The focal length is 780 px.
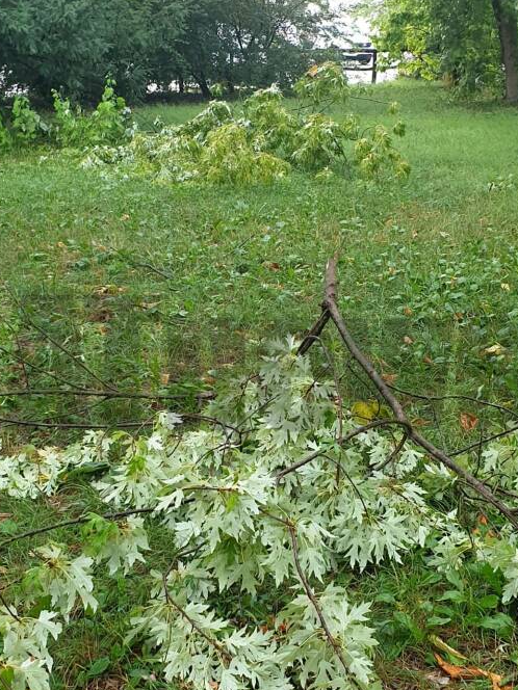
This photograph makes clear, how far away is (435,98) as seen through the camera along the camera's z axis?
18.6 meters

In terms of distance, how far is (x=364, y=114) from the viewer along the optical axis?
15.6 meters

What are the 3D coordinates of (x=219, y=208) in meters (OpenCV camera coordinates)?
(-0.34, -1.19, 6.79)

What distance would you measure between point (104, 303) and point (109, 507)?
203 cm

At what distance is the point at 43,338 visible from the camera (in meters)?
4.21

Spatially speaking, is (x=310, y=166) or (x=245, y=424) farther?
(x=310, y=166)

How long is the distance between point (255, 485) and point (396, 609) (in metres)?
0.69

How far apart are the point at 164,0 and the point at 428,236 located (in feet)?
44.1

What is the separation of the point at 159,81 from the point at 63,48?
6.14 m

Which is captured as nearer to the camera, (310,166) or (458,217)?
(458,217)

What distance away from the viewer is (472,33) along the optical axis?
54.0 ft

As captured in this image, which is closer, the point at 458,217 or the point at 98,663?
the point at 98,663

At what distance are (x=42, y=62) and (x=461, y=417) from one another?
39.3 ft

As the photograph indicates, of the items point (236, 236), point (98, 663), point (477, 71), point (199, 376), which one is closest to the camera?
point (98, 663)

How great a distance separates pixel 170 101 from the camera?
742 inches

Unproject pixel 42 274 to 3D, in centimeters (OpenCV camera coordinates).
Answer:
(-139, -45, 501)

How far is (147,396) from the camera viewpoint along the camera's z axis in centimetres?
268

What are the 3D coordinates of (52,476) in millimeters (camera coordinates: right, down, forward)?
(-748, 477, 2814)

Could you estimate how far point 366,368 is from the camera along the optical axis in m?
2.48

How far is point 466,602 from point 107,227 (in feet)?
15.5

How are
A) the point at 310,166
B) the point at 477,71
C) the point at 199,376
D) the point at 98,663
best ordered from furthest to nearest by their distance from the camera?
the point at 477,71
the point at 310,166
the point at 199,376
the point at 98,663

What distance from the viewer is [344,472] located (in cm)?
216

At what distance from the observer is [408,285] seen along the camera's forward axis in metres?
4.69
